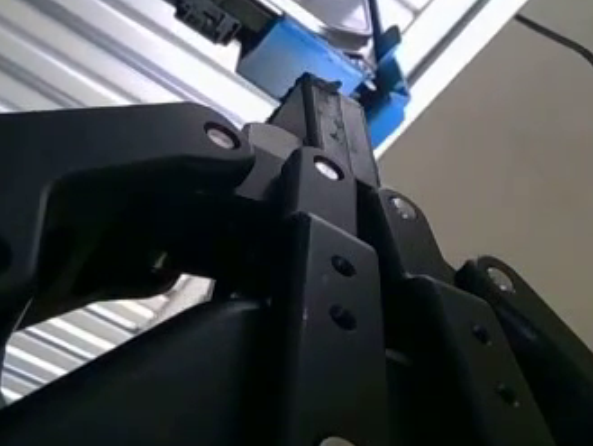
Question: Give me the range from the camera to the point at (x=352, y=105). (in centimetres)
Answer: 15.9

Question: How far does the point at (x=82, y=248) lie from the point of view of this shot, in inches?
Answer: 3.8

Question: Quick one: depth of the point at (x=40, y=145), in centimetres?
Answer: 8.9

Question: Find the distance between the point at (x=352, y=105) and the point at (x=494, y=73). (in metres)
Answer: 1.206

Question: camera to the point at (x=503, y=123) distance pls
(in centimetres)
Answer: 137.0

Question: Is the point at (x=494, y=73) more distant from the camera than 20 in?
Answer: Yes.

